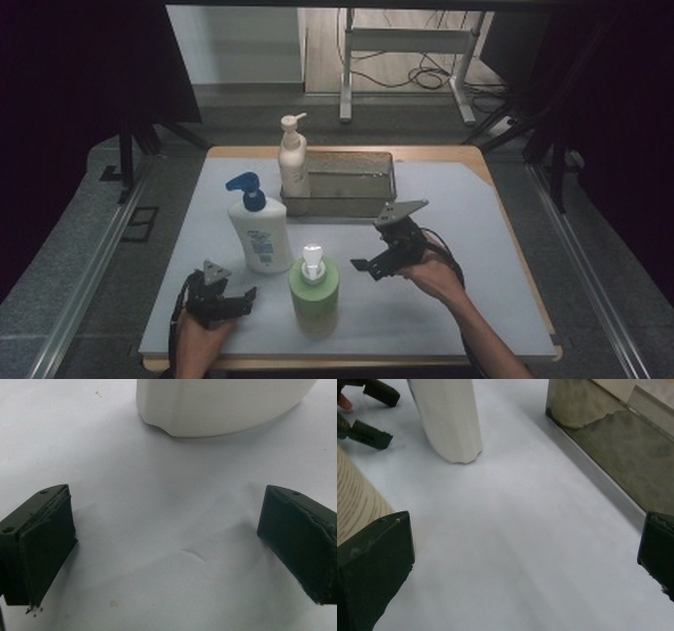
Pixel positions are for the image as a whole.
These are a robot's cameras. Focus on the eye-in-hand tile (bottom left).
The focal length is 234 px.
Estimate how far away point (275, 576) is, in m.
0.092
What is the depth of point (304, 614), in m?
0.087
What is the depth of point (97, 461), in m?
0.114
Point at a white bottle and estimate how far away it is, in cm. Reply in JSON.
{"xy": [219, 400], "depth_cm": 10.0}
